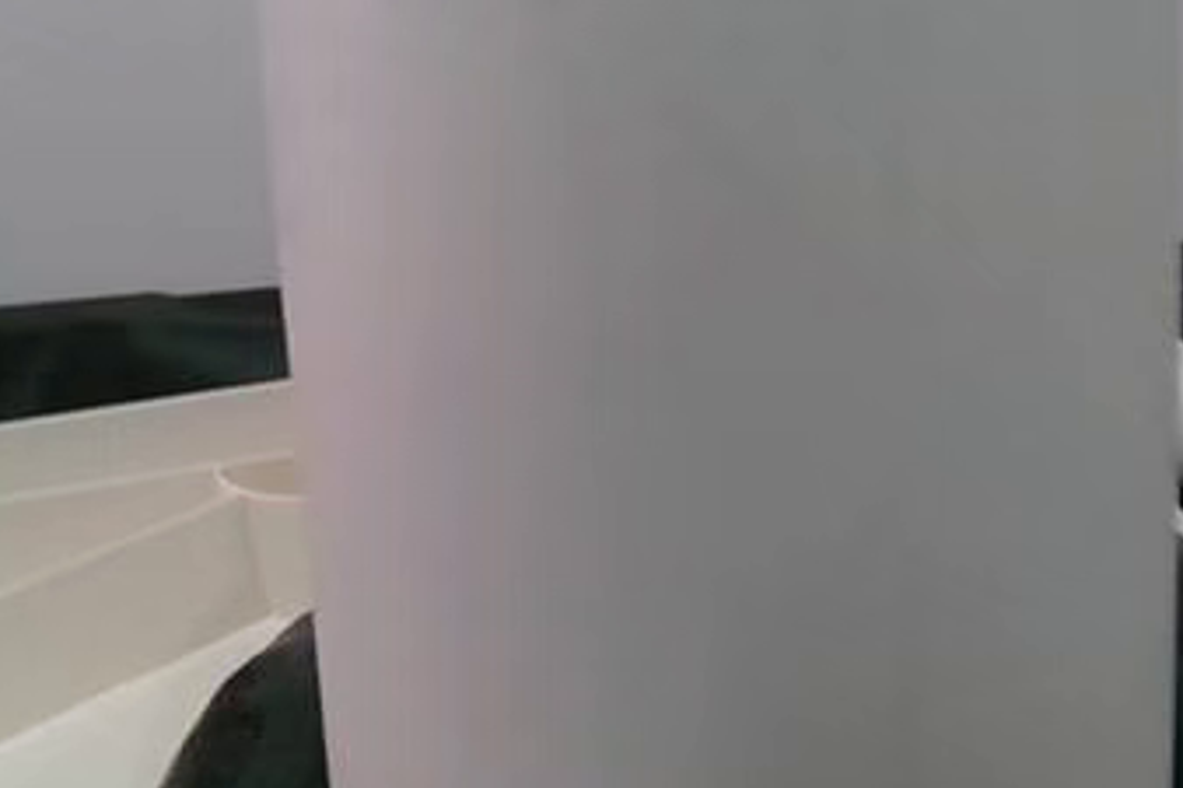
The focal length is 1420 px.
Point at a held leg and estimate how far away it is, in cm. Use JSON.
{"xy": [729, 523], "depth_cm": 5.4}
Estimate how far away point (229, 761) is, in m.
0.068
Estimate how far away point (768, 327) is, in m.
0.054
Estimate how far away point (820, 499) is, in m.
0.054
